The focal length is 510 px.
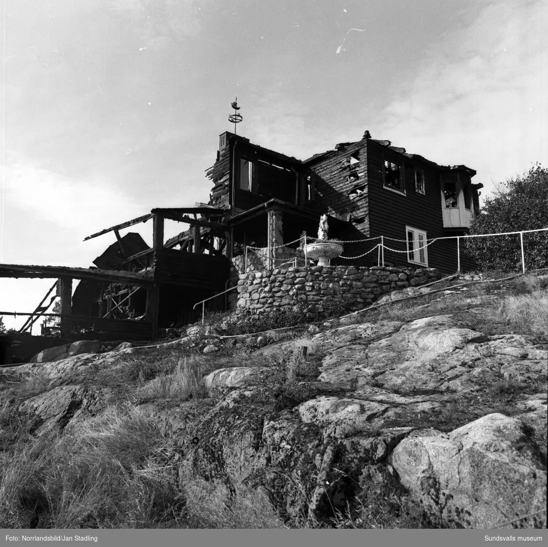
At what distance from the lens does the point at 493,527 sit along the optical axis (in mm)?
4090

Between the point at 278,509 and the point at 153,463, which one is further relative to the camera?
the point at 153,463

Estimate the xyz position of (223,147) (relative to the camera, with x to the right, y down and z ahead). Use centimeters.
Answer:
(-254, -628, 2534)

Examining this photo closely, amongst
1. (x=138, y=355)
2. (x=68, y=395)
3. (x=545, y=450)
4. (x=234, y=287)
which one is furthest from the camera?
(x=234, y=287)

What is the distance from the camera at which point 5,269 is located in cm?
1895

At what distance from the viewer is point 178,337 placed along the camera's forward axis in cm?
1780

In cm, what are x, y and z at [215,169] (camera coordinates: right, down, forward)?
(-292, -524, 2552)

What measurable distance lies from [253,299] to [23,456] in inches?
396

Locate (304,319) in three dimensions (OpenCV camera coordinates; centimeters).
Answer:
(93, 139, 1544)

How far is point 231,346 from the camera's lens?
13.4 m

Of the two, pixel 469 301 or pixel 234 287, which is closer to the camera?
pixel 469 301

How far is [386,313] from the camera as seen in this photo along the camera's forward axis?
509 inches

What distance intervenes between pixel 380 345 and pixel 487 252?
11368mm

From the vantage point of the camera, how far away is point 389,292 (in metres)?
16.5

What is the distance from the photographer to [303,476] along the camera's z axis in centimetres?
534

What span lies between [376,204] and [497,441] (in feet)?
63.5

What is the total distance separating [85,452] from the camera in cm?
736

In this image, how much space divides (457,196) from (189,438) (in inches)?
910

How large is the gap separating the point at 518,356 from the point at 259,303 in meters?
10.6

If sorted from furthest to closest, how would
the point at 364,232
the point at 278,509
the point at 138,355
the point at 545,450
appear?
1. the point at 364,232
2. the point at 138,355
3. the point at 278,509
4. the point at 545,450

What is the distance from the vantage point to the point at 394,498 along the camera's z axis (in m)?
4.74

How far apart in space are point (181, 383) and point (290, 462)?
12.1ft

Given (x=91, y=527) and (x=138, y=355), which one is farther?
(x=138, y=355)
